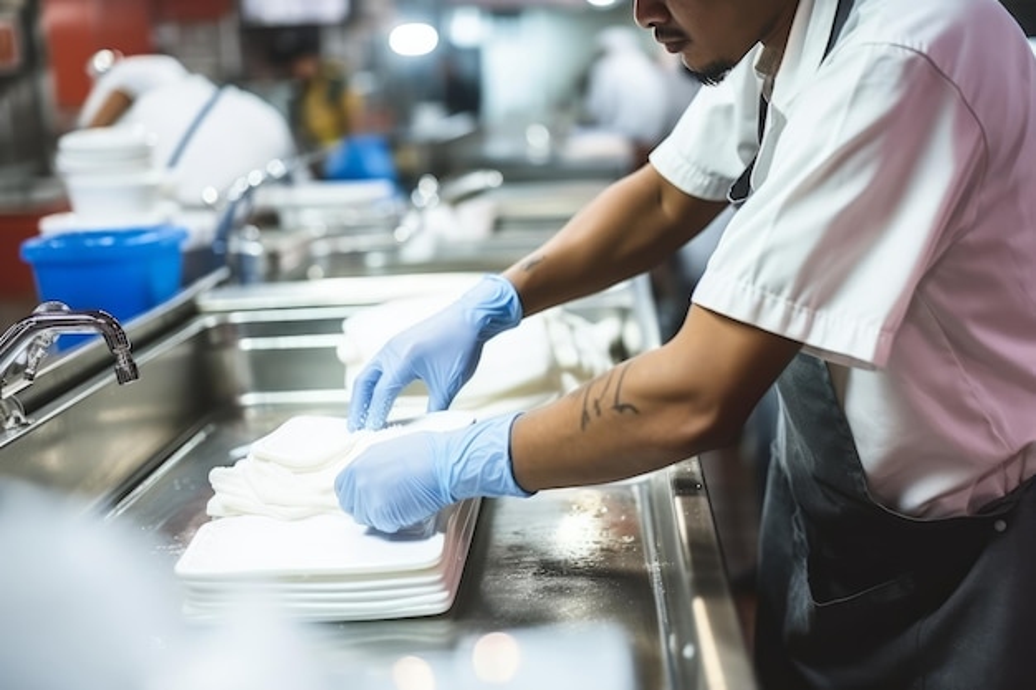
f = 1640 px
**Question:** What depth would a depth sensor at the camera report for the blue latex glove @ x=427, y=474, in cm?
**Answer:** That's 149 centimeters.

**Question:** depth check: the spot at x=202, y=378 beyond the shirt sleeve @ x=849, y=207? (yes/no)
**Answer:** yes

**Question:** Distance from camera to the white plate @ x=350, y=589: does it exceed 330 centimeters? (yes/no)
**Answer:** no

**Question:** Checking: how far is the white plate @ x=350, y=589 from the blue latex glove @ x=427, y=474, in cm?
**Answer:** 12 centimeters

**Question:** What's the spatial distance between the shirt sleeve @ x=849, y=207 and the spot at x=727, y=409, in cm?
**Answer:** Best guess: 20 centimeters.

